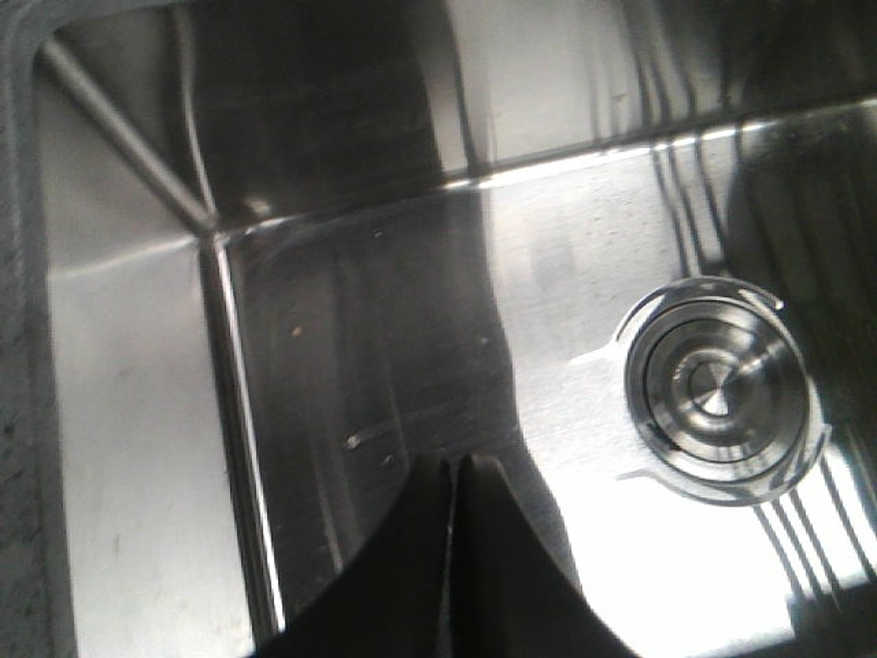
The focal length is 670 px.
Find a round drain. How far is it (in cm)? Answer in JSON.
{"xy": [722, 403], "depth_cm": 40.7}
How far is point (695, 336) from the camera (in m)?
0.415
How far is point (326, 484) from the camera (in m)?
0.377
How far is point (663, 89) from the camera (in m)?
0.374
